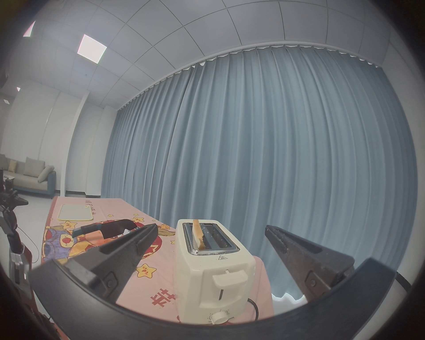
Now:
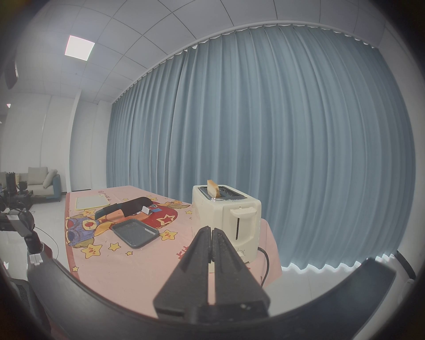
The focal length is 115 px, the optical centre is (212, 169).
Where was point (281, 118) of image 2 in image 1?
[284, 143]
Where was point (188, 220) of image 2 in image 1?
[171, 254]
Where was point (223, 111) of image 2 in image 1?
[224, 131]
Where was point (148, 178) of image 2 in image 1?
[141, 192]
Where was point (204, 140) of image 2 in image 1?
[202, 160]
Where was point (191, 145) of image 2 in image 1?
[188, 163]
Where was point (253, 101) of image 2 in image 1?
[256, 122]
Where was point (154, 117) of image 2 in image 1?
[155, 130]
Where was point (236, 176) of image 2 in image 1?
[233, 201]
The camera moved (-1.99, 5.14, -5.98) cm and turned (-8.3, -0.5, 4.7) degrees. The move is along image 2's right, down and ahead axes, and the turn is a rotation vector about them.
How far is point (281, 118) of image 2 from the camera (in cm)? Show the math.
In image 1: (284, 143)
Lens distortion: too large to triangulate
Depth ≈ 84.4 cm
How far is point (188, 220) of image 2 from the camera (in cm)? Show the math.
In image 1: (171, 254)
Lens distortion: too large to triangulate
Depth ≈ 44.4 cm
